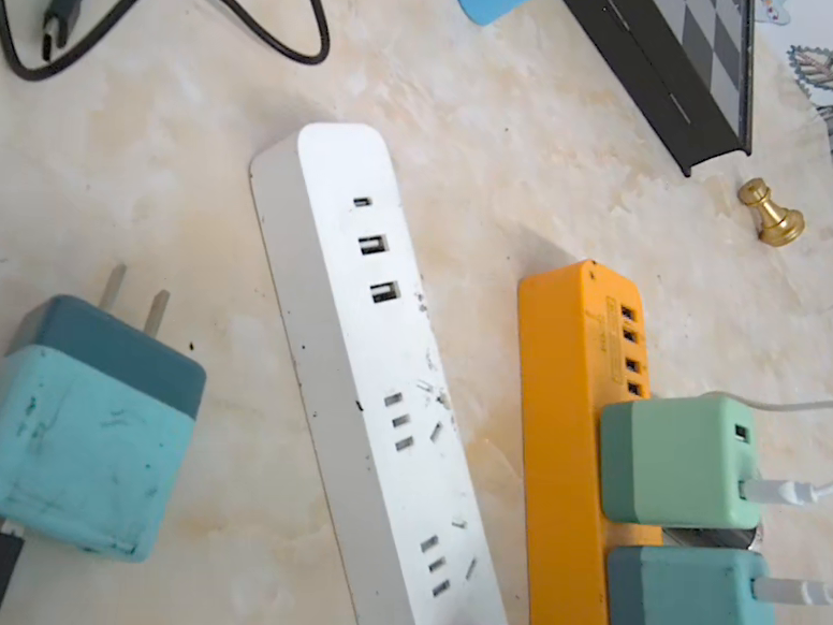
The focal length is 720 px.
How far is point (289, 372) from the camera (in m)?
0.223
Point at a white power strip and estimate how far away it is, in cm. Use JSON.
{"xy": [391, 453], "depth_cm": 21.0}
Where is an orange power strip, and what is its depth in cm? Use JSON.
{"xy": [578, 306], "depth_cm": 28.9}
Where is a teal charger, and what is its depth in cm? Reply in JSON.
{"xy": [76, 459], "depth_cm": 14.9}
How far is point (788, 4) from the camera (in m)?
0.654
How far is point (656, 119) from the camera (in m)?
0.435
